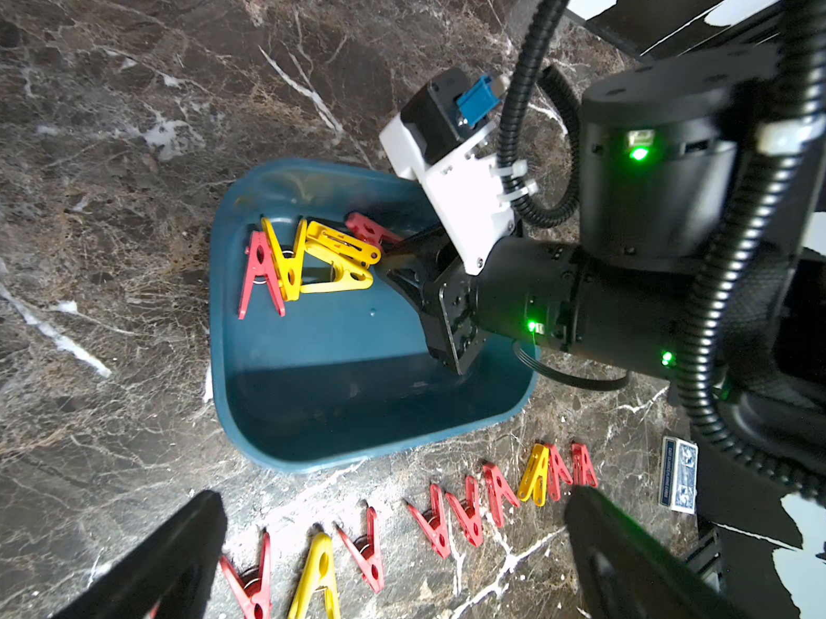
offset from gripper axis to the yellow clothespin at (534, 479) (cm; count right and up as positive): [14.7, -22.7]
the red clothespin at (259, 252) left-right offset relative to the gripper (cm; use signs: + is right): -9.0
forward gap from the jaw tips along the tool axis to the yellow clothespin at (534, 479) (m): 0.185
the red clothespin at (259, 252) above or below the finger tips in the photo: above
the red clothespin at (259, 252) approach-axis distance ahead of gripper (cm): 16.7
